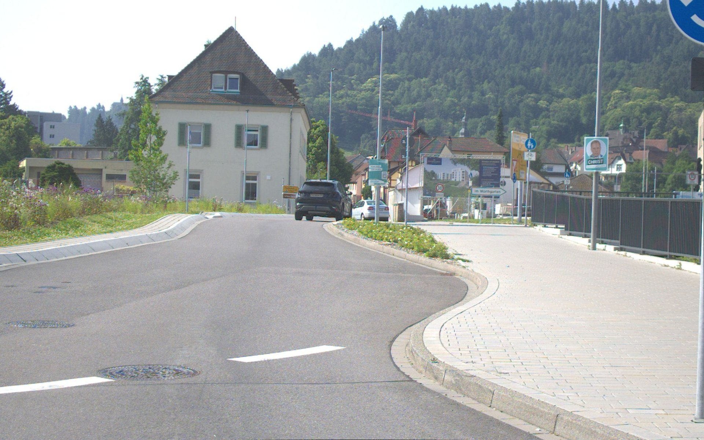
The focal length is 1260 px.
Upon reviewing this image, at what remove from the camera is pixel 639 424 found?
7558 millimetres

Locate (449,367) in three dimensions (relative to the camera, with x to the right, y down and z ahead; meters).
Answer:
(0.79, 1.19, 9.88)

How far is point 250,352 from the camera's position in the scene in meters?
11.5

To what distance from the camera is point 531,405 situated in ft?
27.2

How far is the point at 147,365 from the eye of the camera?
34.4ft

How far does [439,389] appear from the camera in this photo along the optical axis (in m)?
9.54

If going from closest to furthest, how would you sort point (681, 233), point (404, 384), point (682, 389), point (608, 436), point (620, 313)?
point (608, 436) → point (682, 389) → point (404, 384) → point (620, 313) → point (681, 233)

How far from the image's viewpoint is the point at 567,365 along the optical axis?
33.4 feet

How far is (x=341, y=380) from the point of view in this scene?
985 cm

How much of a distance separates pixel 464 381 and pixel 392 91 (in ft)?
101

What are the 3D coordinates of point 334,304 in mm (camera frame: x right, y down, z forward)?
(-183, 1108, 15795)

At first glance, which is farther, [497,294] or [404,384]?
[497,294]

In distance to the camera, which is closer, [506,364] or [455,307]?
[506,364]

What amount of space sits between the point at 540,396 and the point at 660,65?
2.37 meters

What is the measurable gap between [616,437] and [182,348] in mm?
5235

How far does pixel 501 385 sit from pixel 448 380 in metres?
0.77

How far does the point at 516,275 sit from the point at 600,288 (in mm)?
2407

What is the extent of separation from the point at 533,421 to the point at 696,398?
3.78ft

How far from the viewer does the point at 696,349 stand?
11.3 m

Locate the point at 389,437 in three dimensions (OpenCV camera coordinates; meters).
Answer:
(0.24, 1.35, 7.65)

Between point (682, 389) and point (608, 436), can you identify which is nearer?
point (608, 436)

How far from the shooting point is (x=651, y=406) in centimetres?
814

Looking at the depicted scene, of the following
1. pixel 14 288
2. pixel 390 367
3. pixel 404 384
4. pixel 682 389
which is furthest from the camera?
pixel 14 288
